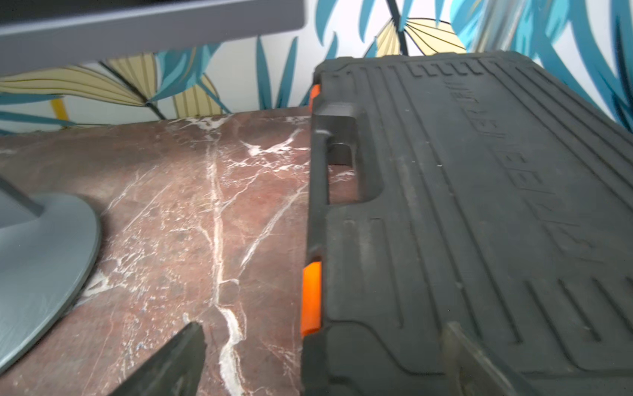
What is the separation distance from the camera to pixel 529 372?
0.350ft

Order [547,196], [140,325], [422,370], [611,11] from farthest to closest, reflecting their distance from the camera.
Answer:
[611,11]
[140,325]
[547,196]
[422,370]

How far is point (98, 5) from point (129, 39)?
1.3cm

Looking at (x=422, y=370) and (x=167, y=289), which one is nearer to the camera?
(x=422, y=370)

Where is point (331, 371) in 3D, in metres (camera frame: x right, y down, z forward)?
(0.007, 0.070, 0.112)

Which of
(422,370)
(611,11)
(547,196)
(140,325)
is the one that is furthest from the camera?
(611,11)

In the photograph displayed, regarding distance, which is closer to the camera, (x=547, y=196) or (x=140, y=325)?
(x=547, y=196)

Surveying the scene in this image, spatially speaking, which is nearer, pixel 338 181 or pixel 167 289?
pixel 167 289

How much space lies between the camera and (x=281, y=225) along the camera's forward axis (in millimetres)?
260

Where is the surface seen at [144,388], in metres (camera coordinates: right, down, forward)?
(-0.044, 0.045, 0.067)

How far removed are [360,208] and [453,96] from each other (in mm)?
174

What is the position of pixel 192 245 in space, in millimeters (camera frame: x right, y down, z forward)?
(-121, 43, 251)

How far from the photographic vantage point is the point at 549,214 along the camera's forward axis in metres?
0.156

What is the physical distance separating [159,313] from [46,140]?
1.203 ft

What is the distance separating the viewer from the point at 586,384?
4.06 inches

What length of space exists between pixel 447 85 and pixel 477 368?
0.268 m

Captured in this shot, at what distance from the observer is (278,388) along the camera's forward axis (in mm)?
176

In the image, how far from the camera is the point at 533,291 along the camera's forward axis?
128 mm

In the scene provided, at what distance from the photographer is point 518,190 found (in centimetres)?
17.0

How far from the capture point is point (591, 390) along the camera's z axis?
0.335 ft

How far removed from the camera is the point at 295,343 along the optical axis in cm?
19.2

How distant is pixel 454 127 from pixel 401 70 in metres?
0.111

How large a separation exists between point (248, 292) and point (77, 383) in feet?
0.410
